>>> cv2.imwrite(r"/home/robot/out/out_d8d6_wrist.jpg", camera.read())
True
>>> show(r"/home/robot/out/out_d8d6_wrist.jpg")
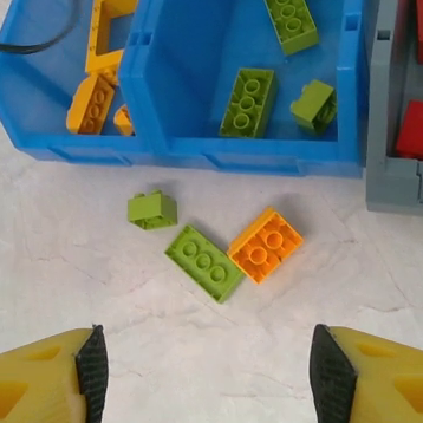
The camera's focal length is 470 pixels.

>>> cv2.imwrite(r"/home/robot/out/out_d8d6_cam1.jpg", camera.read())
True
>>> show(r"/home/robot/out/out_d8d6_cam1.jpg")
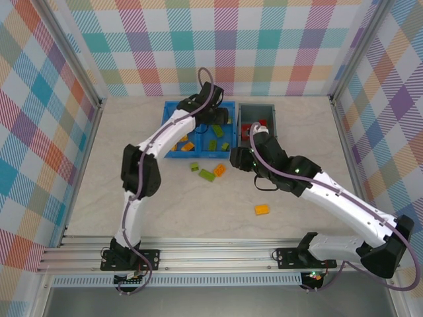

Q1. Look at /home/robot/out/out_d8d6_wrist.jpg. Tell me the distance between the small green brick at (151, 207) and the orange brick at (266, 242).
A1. Approximately 0.099 m.

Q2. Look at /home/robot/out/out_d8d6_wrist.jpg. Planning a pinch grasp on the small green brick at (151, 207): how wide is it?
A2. Approximately 0.041 m.

